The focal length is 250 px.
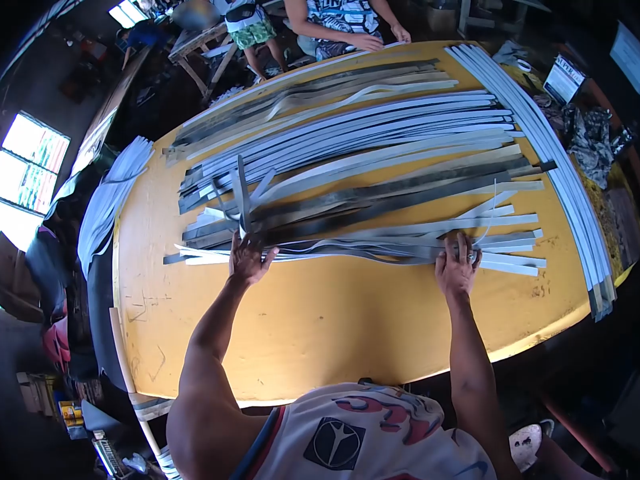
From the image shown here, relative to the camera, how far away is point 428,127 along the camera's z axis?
2.033 ft

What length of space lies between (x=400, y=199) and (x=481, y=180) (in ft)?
0.84

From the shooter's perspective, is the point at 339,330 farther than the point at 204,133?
No

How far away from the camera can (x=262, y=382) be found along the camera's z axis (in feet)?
1.95

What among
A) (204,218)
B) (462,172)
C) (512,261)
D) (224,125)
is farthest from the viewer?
(224,125)

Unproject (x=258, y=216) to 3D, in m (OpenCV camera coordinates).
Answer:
(-0.183, -0.071, 0.717)

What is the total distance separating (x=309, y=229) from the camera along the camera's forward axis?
25.00 inches

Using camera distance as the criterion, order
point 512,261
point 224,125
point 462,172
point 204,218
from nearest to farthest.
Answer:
point 512,261 → point 462,172 → point 204,218 → point 224,125

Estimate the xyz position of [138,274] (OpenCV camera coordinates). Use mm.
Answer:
(-745, 126, 800)

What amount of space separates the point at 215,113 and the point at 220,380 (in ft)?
3.35

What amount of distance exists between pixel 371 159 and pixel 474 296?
0.46 metres

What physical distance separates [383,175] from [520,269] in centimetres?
45.6

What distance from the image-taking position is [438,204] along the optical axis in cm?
58.5

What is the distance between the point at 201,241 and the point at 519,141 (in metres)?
1.10

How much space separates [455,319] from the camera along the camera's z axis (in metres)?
0.45

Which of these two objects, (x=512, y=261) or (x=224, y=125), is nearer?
(x=512, y=261)

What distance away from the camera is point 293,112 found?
2.588ft

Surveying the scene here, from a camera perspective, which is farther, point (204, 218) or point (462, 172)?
point (204, 218)

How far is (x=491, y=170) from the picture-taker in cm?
56.9

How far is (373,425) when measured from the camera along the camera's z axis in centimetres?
20.7

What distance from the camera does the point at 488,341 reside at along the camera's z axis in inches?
18.48

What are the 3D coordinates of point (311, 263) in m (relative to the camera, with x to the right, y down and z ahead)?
(-0.022, 0.059, 0.619)

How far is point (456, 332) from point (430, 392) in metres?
0.45
